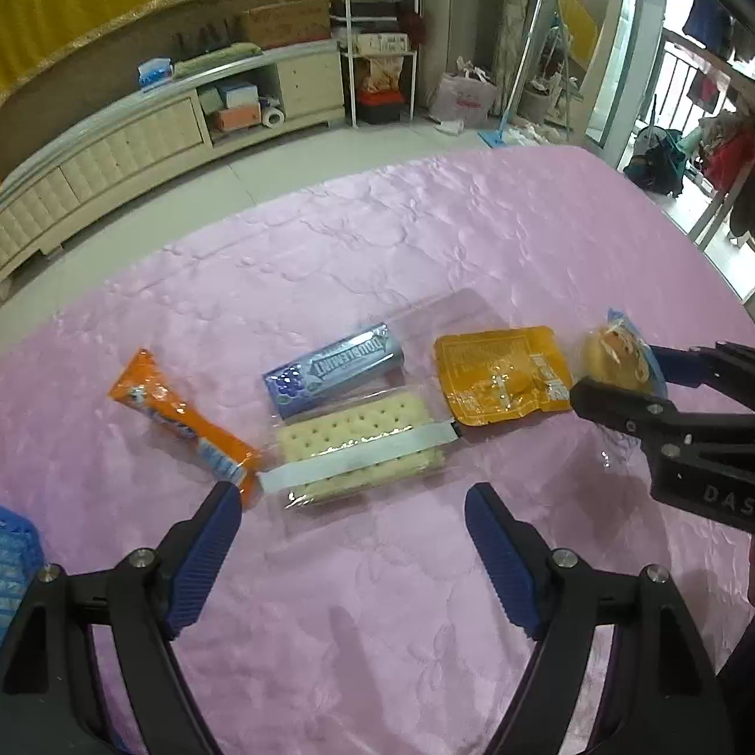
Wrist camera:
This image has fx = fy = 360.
Please estimate the real-world length of the blue roll pack at pixel column 302, row 384, taking its longest visible dimension.
Approximately 77 millimetres.

What's the blue roll pack at pixel column 302, row 384's width?
Something like 28 millimetres.

Determine the distance from the pink cloth at pixel column 347, row 628 to the blue roll pack at pixel column 302, row 384.
Approximately 133 millimetres.

